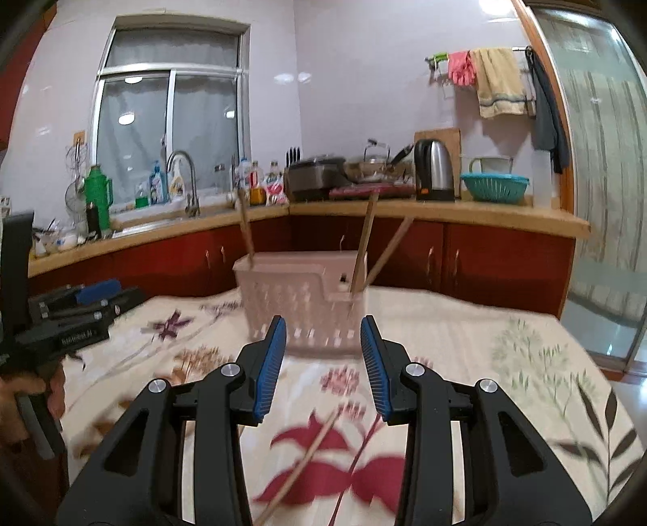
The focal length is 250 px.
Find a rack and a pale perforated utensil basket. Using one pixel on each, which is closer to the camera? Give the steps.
Rack: at (432, 61), depth ≈ 85.9 cm
Pale perforated utensil basket: at (304, 287), depth ≈ 32.4 cm
Depths: 32.4 < 85.9
Answer: pale perforated utensil basket
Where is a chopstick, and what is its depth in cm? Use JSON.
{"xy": [380, 265], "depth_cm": 29.4}
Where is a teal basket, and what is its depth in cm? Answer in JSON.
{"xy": [506, 189], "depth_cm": 68.4}
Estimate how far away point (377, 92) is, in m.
1.211
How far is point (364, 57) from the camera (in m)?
1.178
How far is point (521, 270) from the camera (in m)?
0.493
